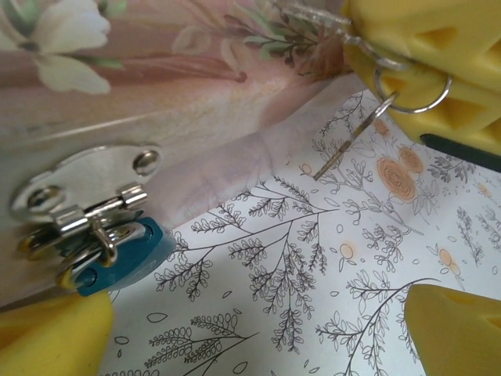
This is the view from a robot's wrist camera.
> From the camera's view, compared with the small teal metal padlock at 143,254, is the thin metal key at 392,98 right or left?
right
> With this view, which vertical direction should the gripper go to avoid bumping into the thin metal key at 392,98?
down
